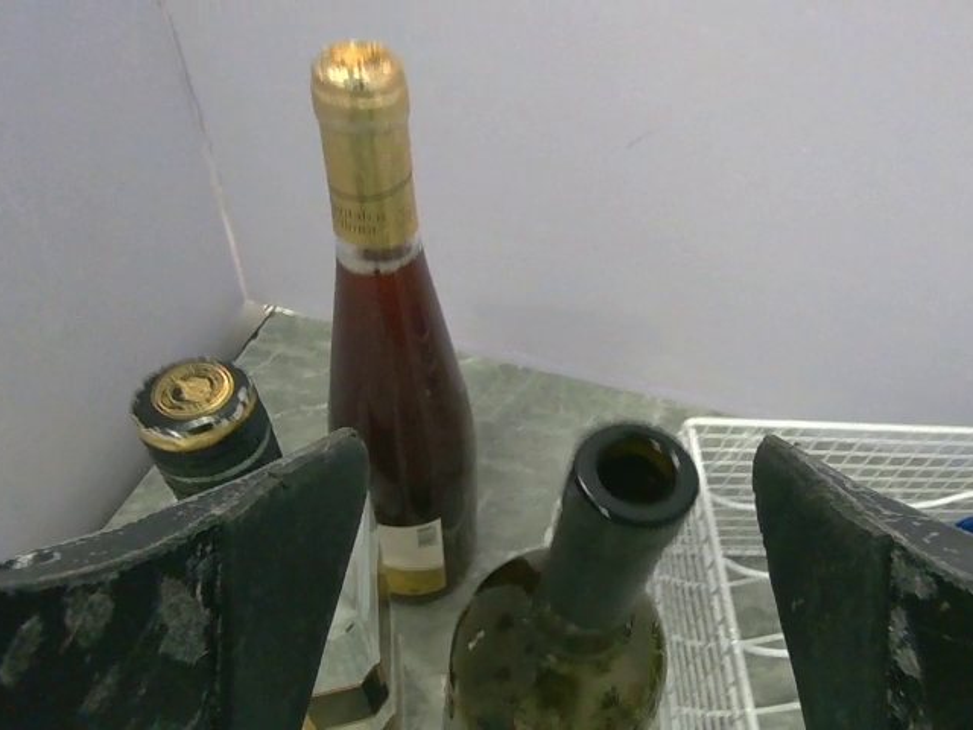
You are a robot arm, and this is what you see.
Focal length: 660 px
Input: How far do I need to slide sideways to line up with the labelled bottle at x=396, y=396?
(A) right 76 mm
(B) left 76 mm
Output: (B)
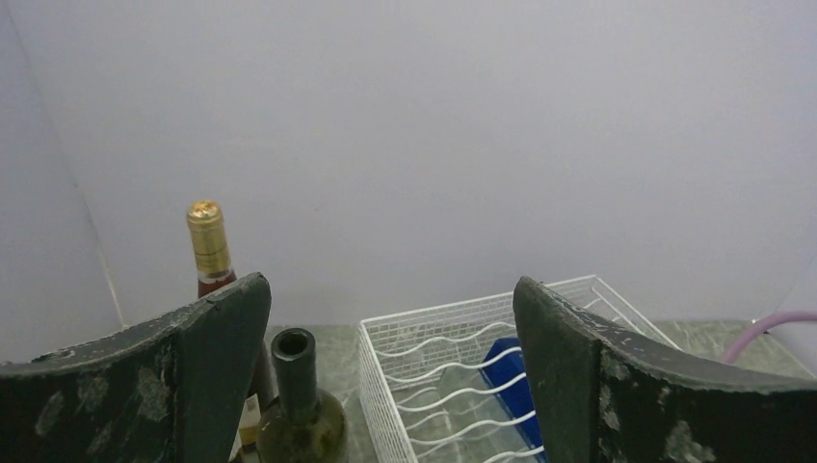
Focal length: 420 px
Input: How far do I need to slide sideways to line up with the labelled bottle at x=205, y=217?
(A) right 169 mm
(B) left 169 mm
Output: (B)
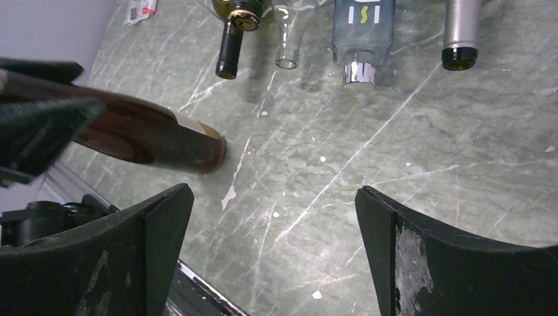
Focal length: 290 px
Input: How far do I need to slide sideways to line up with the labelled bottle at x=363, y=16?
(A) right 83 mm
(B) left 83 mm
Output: (A)
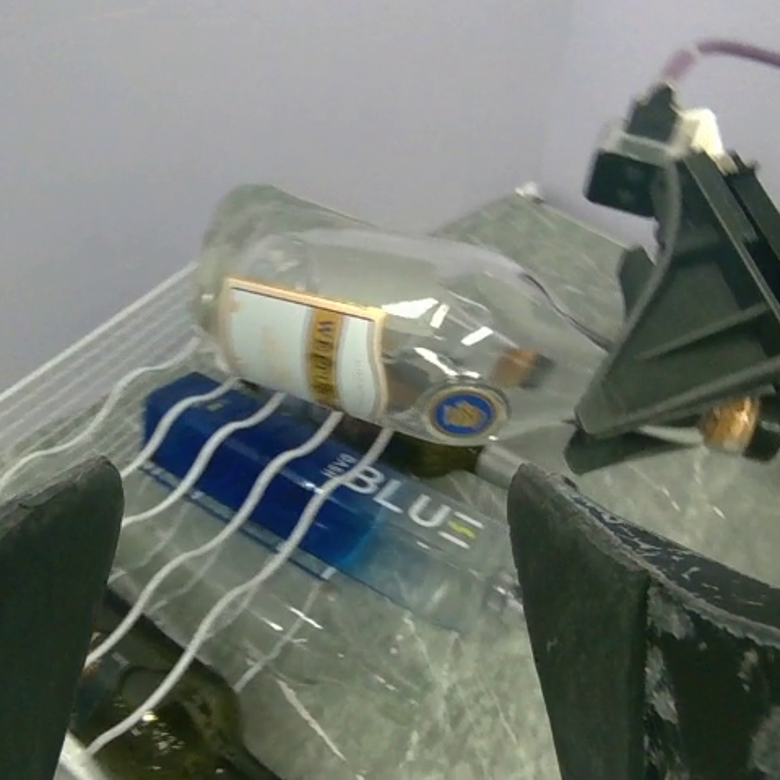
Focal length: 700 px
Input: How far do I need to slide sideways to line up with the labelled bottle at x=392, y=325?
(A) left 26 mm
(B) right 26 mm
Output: (B)
